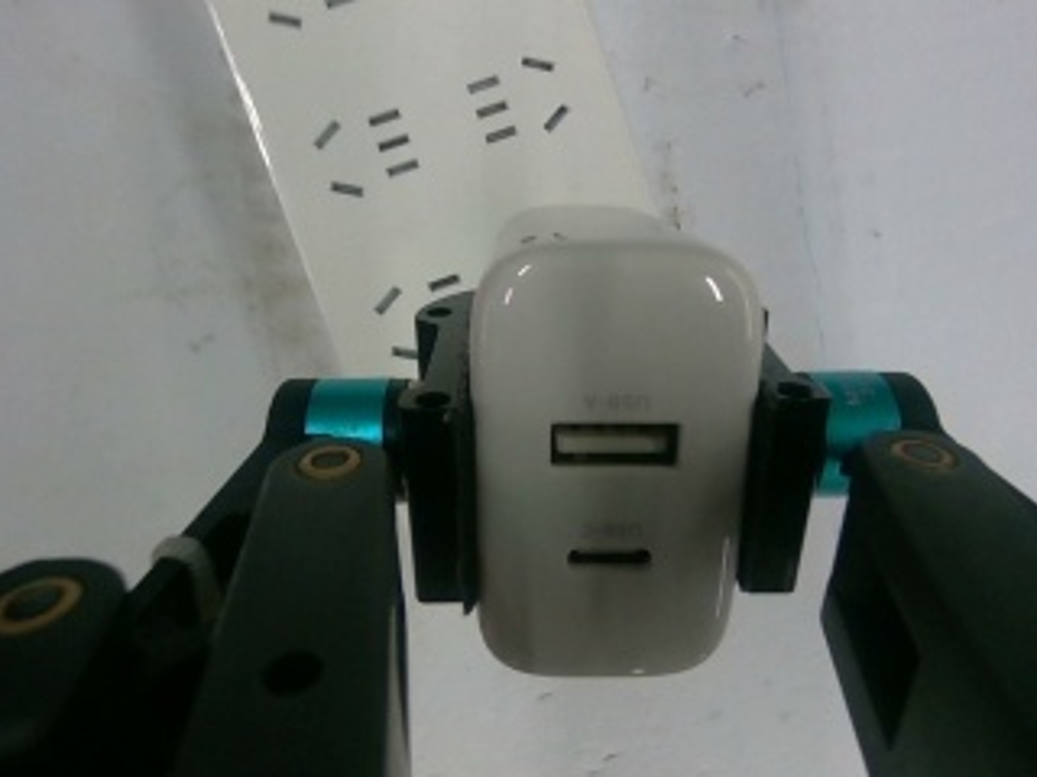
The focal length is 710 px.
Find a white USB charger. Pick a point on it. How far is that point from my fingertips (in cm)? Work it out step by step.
Where the fingertips would meet: at (582, 428), depth ≈ 11.2 cm
White USB charger: at (614, 471), depth ≈ 8.9 cm
Ahead = object depth − fingertip depth = 8.9 − 11.2 = -2.3 cm
Right of the fingertips ≈ 0.2 cm
Down from the fingertips ≈ 0.4 cm
Straight-line distance = √(ahead² + right² + down²) = √((-2.3)² + 0.2² + 0.4²) = 2.3 cm
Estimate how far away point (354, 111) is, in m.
0.169
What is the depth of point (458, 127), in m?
0.171
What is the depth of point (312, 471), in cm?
7.6
